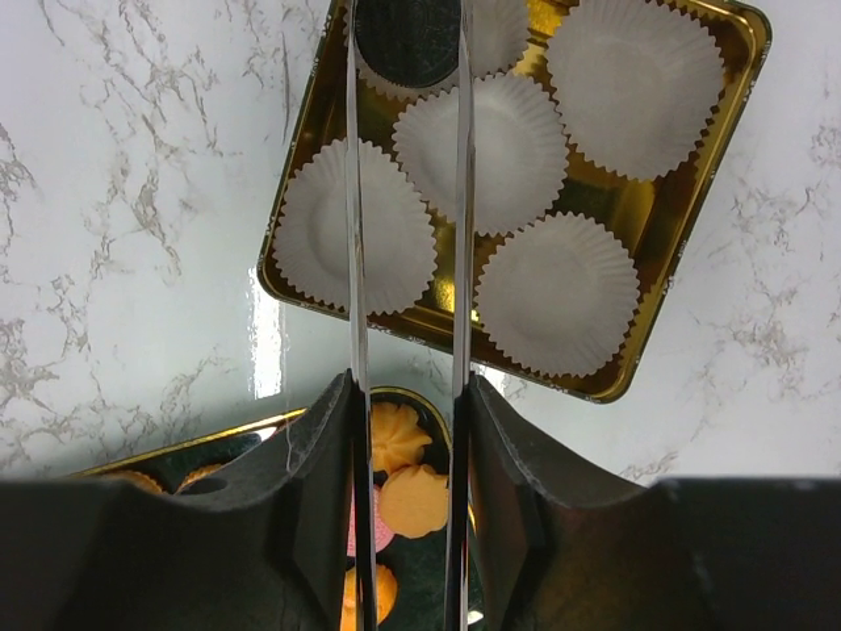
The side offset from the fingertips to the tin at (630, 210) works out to 10 centimeters to the right.
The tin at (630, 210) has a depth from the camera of 24 centimeters.
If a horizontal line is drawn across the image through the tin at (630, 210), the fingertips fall below it.
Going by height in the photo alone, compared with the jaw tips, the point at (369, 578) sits lower.
